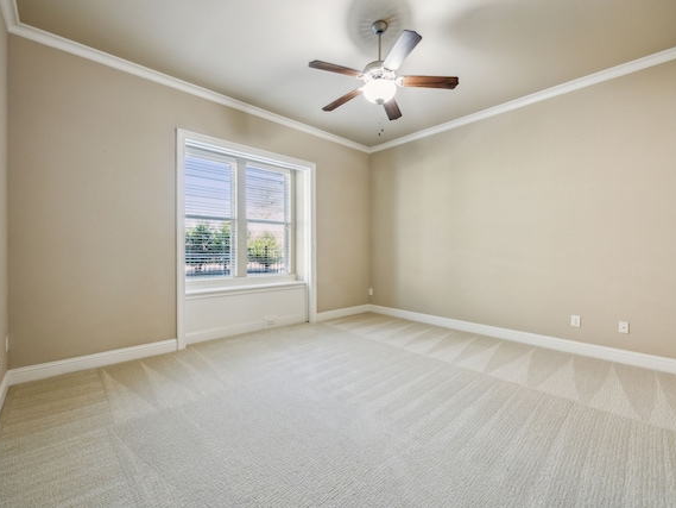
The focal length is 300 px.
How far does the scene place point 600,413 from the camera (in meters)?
2.02

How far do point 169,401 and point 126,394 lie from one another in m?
0.40

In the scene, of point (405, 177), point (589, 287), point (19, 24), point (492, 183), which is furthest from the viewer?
point (405, 177)

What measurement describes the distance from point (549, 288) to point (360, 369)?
2.38 metres

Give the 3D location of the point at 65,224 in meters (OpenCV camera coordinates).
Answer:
(-2.39, -0.26, 2.73)

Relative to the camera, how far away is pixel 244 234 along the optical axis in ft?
13.6

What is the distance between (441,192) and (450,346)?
2.20 metres

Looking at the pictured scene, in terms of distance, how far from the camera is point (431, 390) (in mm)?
2377

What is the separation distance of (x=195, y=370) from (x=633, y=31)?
15.5 ft

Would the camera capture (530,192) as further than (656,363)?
Yes

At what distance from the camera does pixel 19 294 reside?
253cm

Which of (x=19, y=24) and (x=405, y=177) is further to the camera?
(x=405, y=177)

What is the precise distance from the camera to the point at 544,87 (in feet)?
10.7

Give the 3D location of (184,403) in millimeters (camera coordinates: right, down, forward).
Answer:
(-1109, 1089, 2224)

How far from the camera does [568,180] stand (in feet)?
10.6

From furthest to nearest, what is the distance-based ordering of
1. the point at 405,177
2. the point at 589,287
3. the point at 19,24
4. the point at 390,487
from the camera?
1. the point at 405,177
2. the point at 589,287
3. the point at 19,24
4. the point at 390,487

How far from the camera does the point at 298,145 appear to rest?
440 cm

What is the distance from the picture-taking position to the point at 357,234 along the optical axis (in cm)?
520

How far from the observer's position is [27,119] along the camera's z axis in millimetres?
2561

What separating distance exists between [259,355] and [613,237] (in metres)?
3.82

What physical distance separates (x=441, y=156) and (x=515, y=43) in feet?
5.99

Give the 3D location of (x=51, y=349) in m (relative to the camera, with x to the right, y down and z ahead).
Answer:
(-2.46, 0.82, 2.67)

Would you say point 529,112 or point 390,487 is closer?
point 390,487
